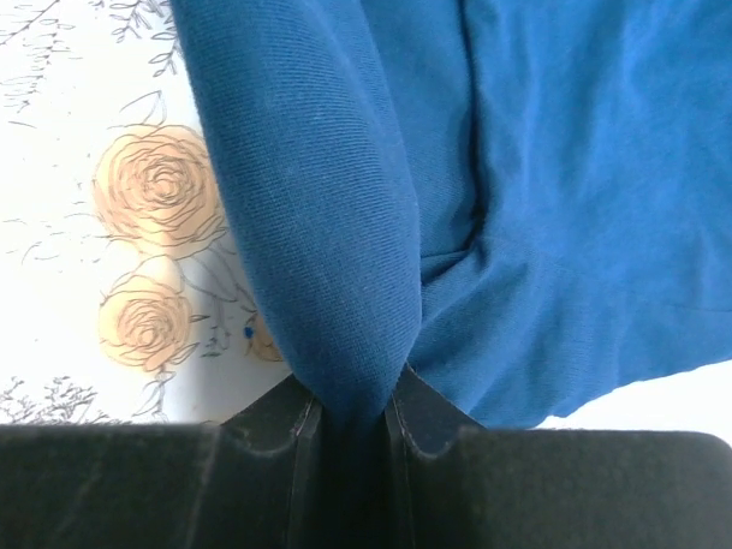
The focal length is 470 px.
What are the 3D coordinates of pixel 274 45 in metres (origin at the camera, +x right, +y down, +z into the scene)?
(-0.018, -0.044, 0.092)

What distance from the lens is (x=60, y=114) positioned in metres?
0.13

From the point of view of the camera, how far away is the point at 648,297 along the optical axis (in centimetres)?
21.2

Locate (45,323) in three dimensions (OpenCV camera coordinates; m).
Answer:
(-0.090, 0.014, 0.129)

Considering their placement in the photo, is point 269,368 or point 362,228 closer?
point 362,228

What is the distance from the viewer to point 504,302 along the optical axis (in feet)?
0.57

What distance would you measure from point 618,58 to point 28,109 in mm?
218

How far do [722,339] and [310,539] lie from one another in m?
0.24

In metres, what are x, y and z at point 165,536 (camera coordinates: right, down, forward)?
(-0.013, 0.017, 0.029)

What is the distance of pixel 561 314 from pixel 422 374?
0.219 feet

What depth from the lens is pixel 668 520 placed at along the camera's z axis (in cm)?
3.0

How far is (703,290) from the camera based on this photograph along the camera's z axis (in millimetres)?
226

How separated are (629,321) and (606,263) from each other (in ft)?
0.09

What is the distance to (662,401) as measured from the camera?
0.801 ft

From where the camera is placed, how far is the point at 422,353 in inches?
6.50

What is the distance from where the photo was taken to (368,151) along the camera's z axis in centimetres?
10.1

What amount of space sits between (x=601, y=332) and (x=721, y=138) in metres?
0.13

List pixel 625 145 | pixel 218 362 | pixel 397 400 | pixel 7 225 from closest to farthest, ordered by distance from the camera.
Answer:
pixel 397 400 → pixel 7 225 → pixel 218 362 → pixel 625 145

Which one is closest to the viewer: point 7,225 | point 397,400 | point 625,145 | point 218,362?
point 397,400

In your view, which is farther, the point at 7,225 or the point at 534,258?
the point at 534,258

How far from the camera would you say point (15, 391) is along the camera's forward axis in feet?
0.41

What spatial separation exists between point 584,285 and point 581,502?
0.18 metres

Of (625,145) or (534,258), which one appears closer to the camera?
(534,258)
